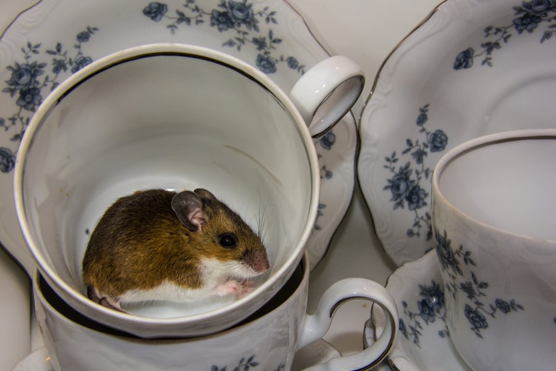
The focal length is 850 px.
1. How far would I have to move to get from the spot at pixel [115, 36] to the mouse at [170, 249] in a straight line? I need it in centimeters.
approx. 7.8 cm
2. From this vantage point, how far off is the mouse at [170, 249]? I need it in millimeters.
approx. 276 mm
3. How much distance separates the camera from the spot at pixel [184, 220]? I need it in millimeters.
approx. 277 mm
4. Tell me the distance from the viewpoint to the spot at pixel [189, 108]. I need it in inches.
approx. 11.1 in
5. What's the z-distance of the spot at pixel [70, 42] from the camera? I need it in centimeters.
approx. 29.3 cm
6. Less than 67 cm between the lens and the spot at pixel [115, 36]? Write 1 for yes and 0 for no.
1
